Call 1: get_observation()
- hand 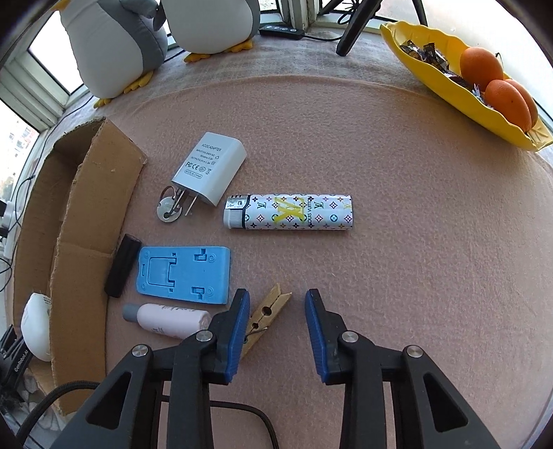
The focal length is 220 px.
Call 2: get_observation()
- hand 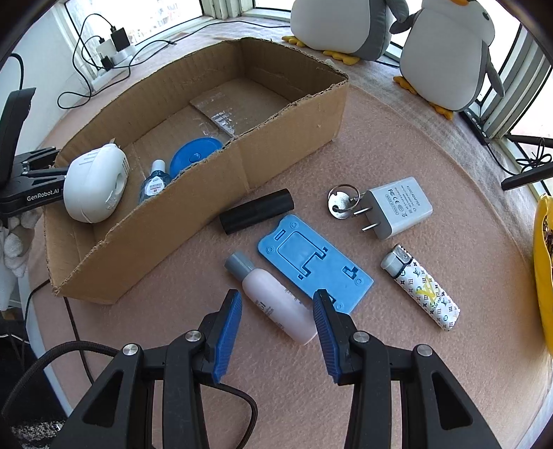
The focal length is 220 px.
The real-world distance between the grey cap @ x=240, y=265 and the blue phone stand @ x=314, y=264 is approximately 0.048 m.
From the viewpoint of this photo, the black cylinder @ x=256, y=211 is 0.149 m away.
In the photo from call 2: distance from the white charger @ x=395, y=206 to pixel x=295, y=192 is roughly 0.076 m
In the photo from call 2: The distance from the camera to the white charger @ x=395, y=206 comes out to 0.135 m.
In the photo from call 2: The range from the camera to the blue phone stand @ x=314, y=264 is 0.140 m.
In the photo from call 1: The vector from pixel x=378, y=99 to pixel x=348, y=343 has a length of 0.206 m.
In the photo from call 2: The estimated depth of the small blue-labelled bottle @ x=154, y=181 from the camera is 0.151 m.
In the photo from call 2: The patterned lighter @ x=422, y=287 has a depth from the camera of 0.124 m.
